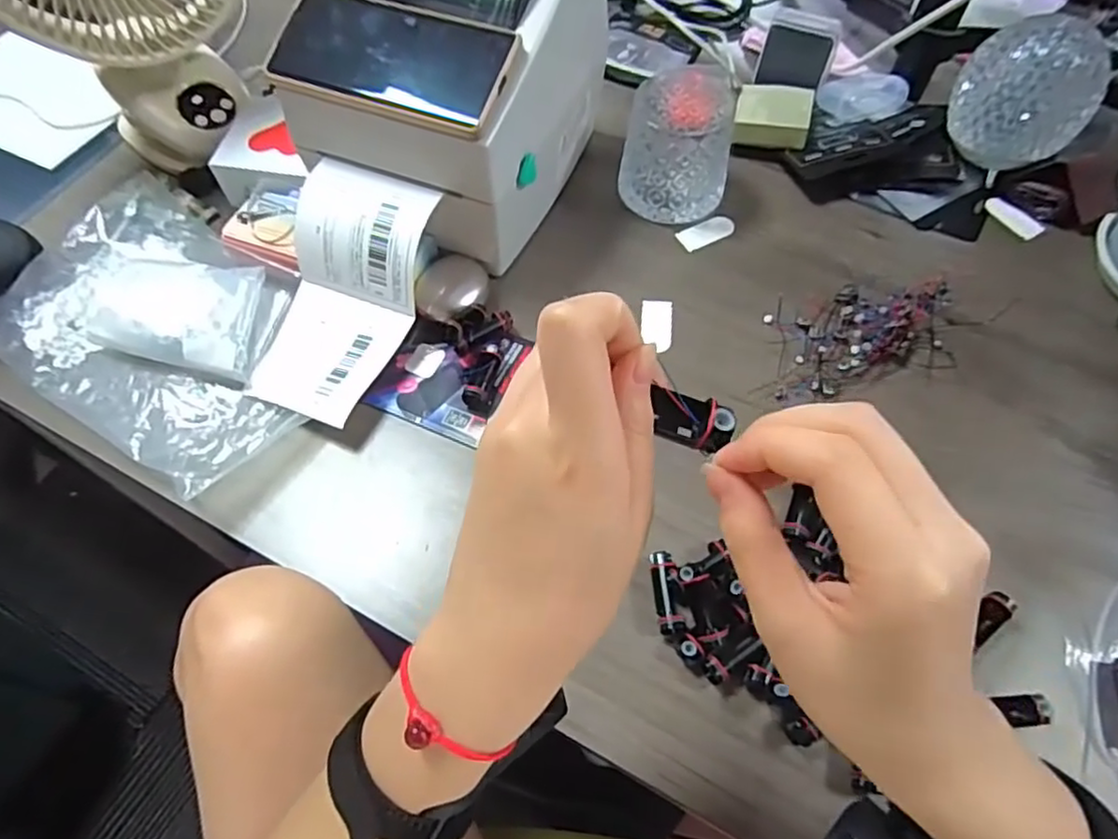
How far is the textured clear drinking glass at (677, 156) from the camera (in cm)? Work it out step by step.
Edge pixels: (691, 64), (663, 226)
Actual span ≈ 13.6 cm
Apparent span = √((691 - 663)² + (226 - 64)²) = 164 px
Focal length ≈ 660 px
Distance = focal length × actual span / apparent span = 660 × 13.6 / 164 = 54.7 cm
